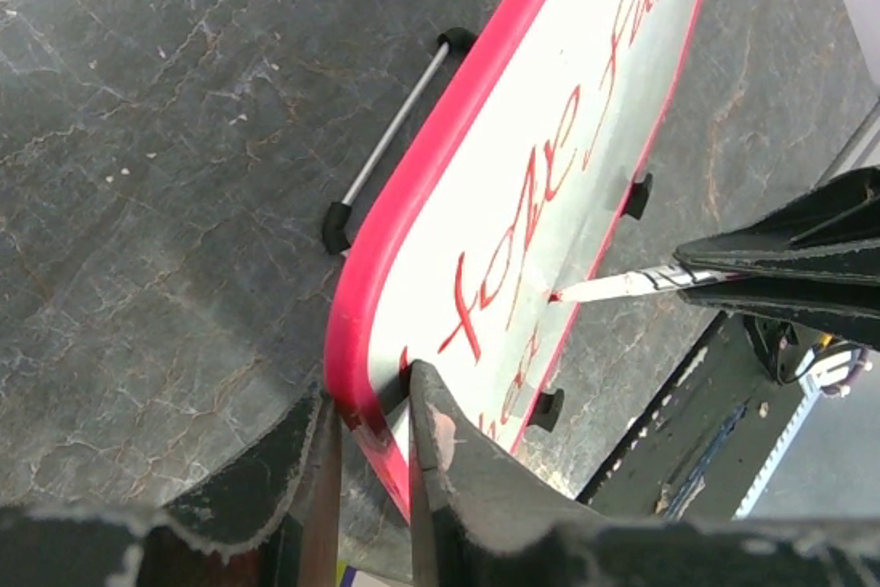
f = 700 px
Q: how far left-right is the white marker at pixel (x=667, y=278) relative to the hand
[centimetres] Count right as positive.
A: 11.5
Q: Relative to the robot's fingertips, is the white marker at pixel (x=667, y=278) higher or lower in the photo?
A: higher
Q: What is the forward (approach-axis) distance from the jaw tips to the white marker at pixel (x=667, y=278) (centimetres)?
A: 9.7
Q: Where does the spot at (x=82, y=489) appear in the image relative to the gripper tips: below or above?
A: below
